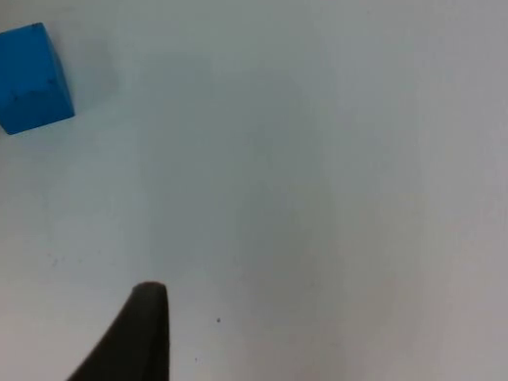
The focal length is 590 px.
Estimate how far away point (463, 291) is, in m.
0.37
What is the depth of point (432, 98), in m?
0.43
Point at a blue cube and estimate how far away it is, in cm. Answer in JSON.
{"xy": [23, 89], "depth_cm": 38.5}
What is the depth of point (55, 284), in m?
0.39
